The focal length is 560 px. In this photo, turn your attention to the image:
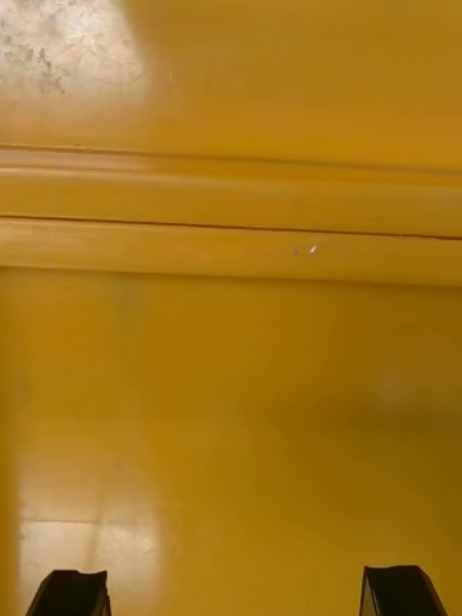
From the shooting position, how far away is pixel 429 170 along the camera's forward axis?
23.1 centimetres

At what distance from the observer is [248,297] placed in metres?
0.245

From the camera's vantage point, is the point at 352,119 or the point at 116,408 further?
the point at 116,408

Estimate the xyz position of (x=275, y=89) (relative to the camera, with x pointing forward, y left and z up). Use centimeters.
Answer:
(22.3, -1.8, 8.6)

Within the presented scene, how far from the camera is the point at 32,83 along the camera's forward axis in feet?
0.729

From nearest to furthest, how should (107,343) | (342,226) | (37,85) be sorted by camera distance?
(342,226)
(37,85)
(107,343)

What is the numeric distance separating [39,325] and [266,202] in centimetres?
12.8

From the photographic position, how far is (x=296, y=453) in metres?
0.265

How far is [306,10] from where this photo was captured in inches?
8.50

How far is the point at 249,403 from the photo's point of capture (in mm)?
258

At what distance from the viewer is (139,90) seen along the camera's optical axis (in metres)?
0.223

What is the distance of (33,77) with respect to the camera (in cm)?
22.2

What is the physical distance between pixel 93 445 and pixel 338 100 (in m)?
0.186

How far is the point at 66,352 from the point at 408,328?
15.2 cm

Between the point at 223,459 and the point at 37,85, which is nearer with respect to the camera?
the point at 37,85

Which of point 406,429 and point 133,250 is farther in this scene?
point 406,429

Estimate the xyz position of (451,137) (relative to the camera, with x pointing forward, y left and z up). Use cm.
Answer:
(22.8, -9.0, 6.9)

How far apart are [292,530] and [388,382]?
3.54 inches

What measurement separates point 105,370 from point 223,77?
13.4 centimetres

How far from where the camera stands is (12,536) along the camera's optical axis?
275 millimetres

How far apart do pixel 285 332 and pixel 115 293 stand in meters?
0.076

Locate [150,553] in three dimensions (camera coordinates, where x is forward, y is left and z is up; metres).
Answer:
(0.279, 0.040, -0.124)

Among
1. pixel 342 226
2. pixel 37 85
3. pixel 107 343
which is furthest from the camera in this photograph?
pixel 107 343
